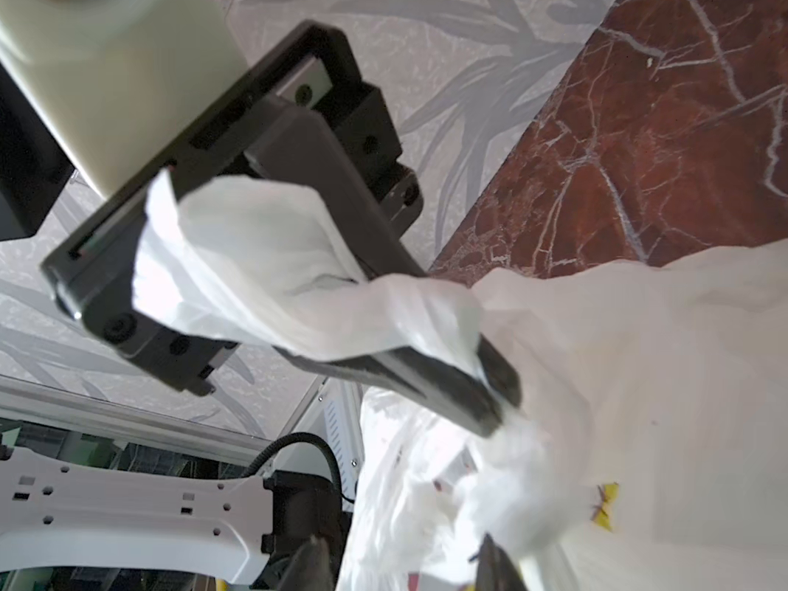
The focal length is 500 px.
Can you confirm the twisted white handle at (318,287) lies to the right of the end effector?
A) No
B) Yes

A) No

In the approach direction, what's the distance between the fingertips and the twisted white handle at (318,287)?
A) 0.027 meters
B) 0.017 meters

A) 0.027 meters

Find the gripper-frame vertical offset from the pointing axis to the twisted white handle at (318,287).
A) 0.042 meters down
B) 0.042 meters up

B) 0.042 meters up

